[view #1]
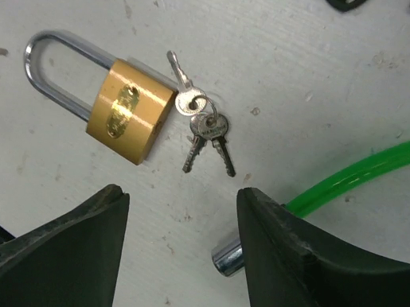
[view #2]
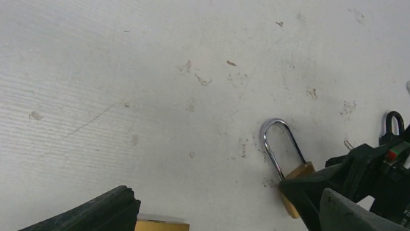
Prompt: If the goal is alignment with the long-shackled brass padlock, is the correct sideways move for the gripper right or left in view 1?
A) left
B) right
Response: A)

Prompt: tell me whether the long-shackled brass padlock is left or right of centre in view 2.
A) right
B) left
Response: A)

